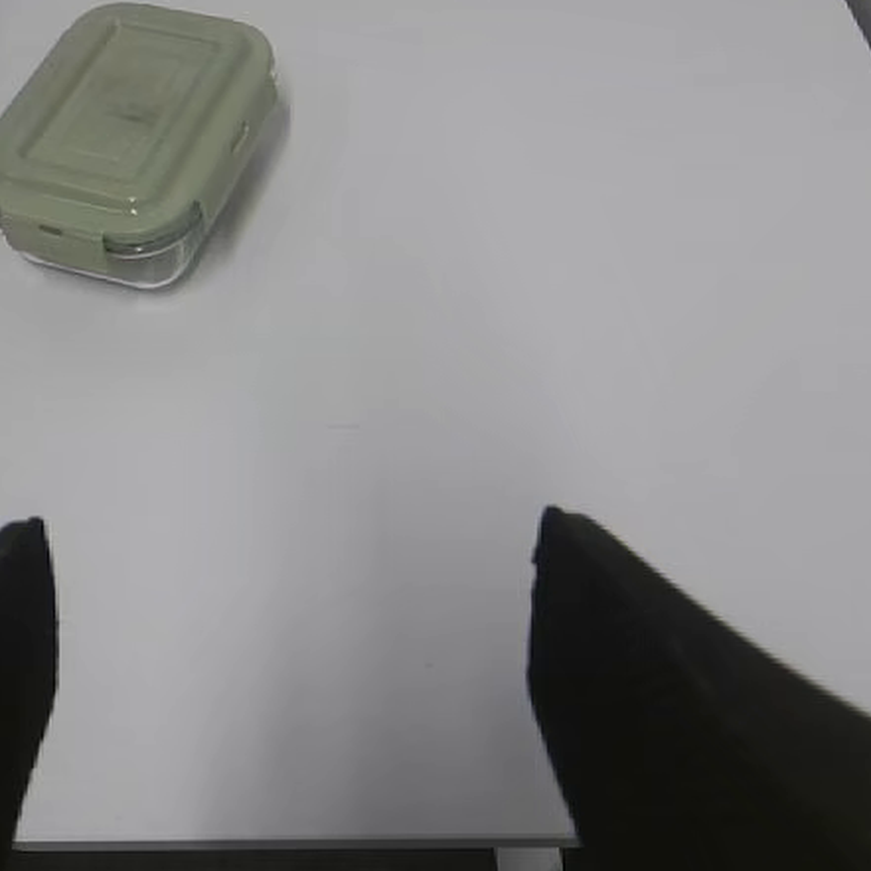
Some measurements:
In this image, the lunch box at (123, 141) sits on the gripper's left.
Moving straight along its axis, the tool tip reaches the level of the lunch box after 12 inches.
